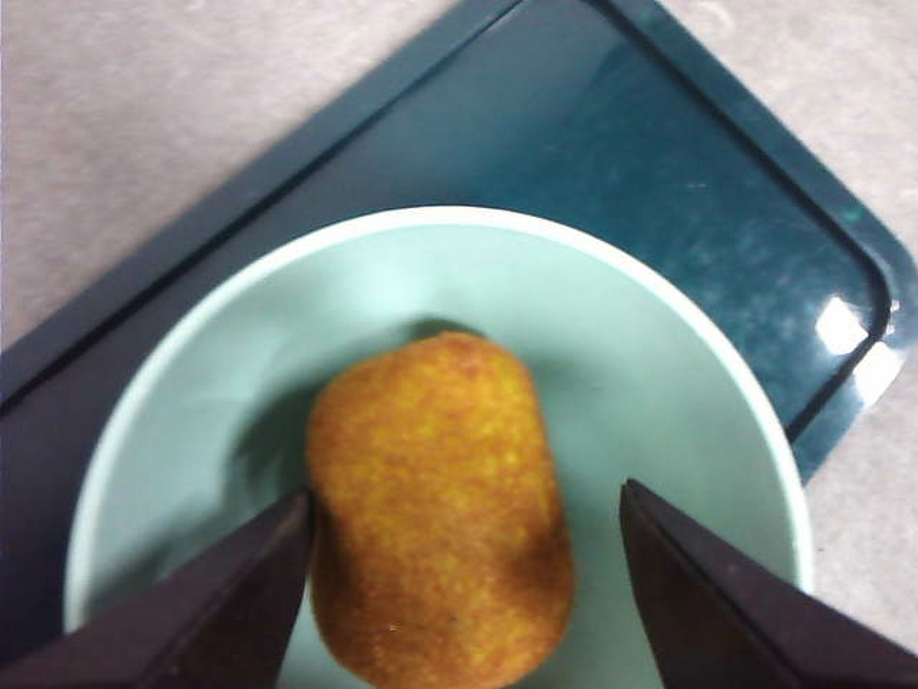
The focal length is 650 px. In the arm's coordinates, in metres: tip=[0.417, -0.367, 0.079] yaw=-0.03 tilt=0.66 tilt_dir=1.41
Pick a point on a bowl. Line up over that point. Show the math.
Bowl: at (474, 218)
Where the gripper would land: (475, 502)
Offset right in the picture ≈ -0.002 m
Offset up in the picture ≈ 0.052 m
Picture right, in the arm's axes = (cos(yaw), sin(yaw)) = (cos(-0.03), sin(-0.03)) = (1.000, -0.030)
Picture up, in the arm's axes = (-sin(yaw), cos(yaw)) = (0.030, 1.000)
Move = offset right × picture right + offset up × picture up = -0.002 × (1.000, -0.030) + 0.052 × (0.030, 1.000) = (0.000, 0.052) m
Goal = tip + move = (0.417, -0.367) + (0.000, 0.052) = (0.417, -0.315) m
Length of the move = √(0.000² + 0.052²) = 0.052 m
Lined up before moving (within 0.02 m)? 0.052 ≥ 0.02, so no
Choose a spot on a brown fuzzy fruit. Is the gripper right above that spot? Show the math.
Brown fuzzy fruit: at (438, 503)
Where the gripper would land: (475, 502)
Offset right in the picture ≈ -0.008 m
Offset up in the picture ≈ 0.000 m
Picture right, in the arm's axes = (cos(yaw), sin(yaw)) = (cos(-0.03), sin(-0.03)) = (1.000, -0.030)
Picture up, in the arm's axes = (-sin(yaw), cos(yaw)) = (0.030, 1.000)
Move = offset right × picture right + offset up × picture up = -0.008 × (1.000, -0.030) + 0.000 × (0.030, 1.000) = (-0.008, 0.000) m
Goal = tip + move = (0.417, -0.367) + (-0.008, 0.000) = (0.409, -0.367) m
Length of the move = √((-0.008)² + 0.000²) = 0.008 m
Lined up (within 0.02 m)? 0.008 < 0.02, so yes
